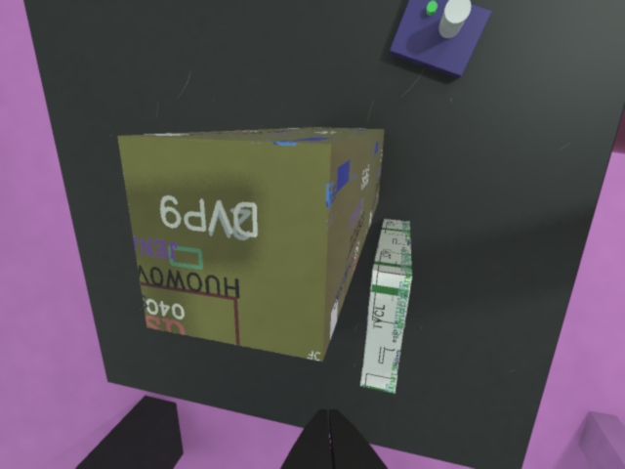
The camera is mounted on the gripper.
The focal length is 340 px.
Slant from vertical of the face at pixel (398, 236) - 0°
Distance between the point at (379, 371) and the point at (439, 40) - 27.1cm
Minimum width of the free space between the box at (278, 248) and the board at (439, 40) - 6.2cm
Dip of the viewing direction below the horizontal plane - 67°
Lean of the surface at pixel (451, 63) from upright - 90°
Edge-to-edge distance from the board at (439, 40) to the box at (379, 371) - 13.8cm
